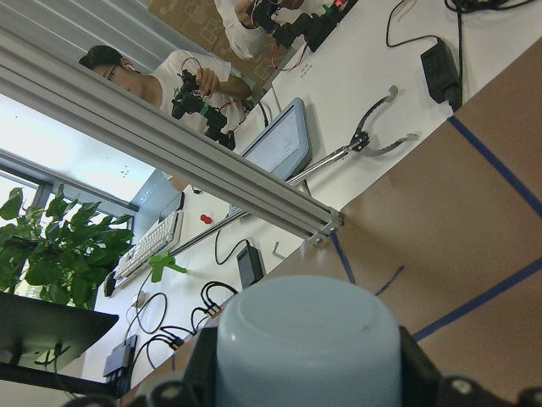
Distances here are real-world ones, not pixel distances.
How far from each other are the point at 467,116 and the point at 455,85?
0.133 meters

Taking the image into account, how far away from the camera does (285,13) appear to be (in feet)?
3.782

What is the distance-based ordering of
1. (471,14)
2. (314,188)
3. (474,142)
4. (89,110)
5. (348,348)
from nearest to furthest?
(348,348)
(89,110)
(474,142)
(471,14)
(314,188)

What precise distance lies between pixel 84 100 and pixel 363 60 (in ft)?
2.152

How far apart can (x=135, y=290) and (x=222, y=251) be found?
1.725 ft

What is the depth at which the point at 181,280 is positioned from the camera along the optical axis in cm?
114.2

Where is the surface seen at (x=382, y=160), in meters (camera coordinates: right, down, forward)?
(0.201, -0.078, 0.722)

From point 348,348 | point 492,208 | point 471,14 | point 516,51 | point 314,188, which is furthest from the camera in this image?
point 314,188

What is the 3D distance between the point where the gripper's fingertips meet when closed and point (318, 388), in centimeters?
5.7

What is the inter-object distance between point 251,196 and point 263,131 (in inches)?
21.03

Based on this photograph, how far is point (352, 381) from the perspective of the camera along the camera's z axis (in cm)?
10.6

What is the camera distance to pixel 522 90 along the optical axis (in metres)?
0.483

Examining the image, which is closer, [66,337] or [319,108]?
[319,108]

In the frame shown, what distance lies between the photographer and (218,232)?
1.090m

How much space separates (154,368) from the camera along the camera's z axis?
1.017m

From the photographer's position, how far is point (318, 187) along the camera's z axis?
2.742 feet

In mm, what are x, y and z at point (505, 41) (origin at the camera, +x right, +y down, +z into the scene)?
(368, -256, 620)

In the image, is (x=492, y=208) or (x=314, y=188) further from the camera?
(x=314, y=188)

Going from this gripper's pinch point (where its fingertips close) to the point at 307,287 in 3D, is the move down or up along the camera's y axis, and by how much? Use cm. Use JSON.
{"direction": "up", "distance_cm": 2.8}

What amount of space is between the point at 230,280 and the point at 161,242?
0.451 m

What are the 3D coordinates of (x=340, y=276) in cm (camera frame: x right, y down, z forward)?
(10.2, 11.0, 59.0)

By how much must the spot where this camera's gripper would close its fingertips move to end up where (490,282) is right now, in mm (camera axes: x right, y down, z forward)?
(224, 28, 266)

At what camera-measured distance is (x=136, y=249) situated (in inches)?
58.00

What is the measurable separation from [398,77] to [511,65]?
0.287 m

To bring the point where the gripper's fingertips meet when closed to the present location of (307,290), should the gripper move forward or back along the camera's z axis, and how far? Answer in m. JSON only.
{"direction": "back", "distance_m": 0.022}

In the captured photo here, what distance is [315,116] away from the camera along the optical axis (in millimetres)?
950
